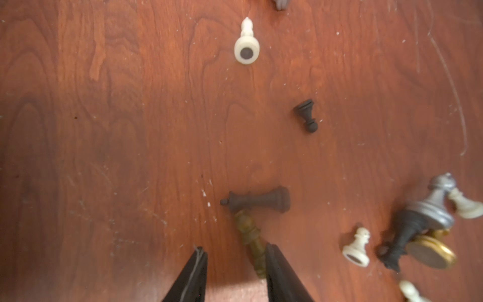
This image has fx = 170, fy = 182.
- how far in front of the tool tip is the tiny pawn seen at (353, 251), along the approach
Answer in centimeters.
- Roughly 2.1 centimeters.
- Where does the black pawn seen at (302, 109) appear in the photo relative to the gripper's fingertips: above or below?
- In the photo, the black pawn seen at (302, 109) is above the gripper's fingertips.
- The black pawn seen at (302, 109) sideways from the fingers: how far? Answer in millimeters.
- I'd say 54 millimeters to the right.
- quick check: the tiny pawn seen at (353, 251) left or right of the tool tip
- Right, judging by the image.
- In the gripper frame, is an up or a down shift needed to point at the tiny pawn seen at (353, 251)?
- It's down.
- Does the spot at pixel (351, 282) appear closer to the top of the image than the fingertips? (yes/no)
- No.
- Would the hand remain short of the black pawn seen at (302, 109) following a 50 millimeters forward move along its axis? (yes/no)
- yes
